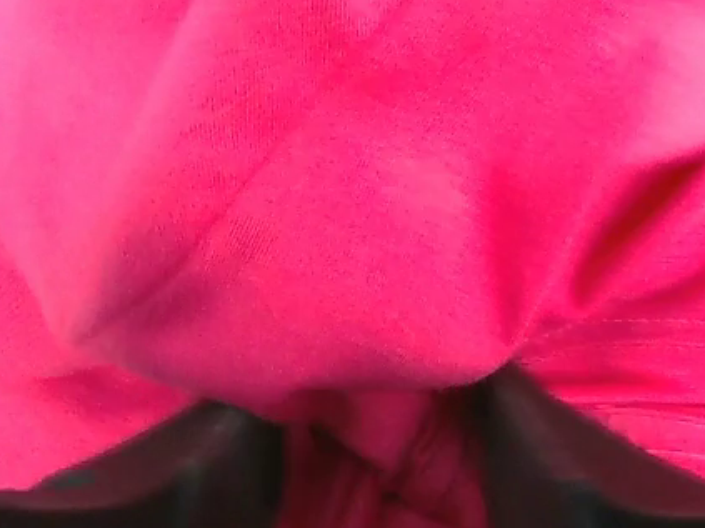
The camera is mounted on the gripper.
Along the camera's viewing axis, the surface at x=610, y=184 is 10.4 centimeters out.
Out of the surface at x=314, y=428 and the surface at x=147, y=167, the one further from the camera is the surface at x=314, y=428.
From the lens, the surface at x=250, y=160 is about 10.2 centimeters away.
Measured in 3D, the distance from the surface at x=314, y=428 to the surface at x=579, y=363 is 5.1 centimeters.
